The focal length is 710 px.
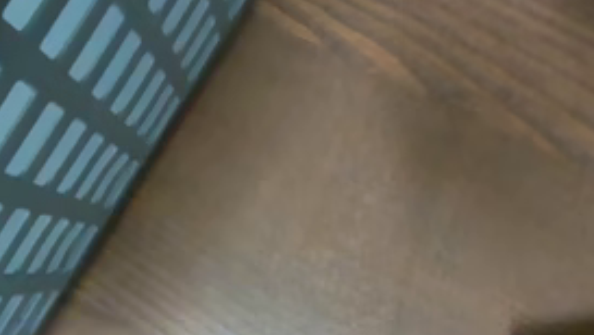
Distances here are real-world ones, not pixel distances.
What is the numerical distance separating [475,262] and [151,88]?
18.3cm

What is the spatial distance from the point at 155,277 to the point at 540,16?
0.246 meters

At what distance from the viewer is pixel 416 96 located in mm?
382

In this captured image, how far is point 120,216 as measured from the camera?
1.258ft

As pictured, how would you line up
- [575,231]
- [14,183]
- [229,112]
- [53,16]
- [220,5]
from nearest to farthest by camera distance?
[53,16]
[14,183]
[220,5]
[575,231]
[229,112]

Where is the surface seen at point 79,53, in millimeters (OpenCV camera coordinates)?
(-68, -35, 220)

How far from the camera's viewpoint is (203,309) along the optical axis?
0.369 m

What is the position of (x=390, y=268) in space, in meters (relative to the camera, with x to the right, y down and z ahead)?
(0.048, 0.053, 0.365)

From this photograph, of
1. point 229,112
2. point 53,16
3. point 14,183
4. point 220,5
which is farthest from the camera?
point 229,112

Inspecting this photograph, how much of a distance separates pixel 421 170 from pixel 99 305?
0.187 m

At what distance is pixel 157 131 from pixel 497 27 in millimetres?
186

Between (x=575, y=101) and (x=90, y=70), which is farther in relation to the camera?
(x=575, y=101)

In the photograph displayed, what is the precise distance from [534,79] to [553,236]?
8.2 cm

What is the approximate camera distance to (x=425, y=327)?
0.358 meters

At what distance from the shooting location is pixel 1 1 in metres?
0.167

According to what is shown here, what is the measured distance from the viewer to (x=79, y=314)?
14.75 inches

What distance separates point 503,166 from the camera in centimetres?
37.1

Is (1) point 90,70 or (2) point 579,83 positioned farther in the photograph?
(2) point 579,83

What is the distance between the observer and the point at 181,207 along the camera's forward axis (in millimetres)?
381

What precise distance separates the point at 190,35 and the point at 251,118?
0.262 feet

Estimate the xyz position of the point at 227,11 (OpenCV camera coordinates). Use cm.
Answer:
(-3.5, -7.6, 35.3)

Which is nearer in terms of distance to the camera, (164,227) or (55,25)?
(55,25)

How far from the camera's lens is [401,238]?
0.368 metres
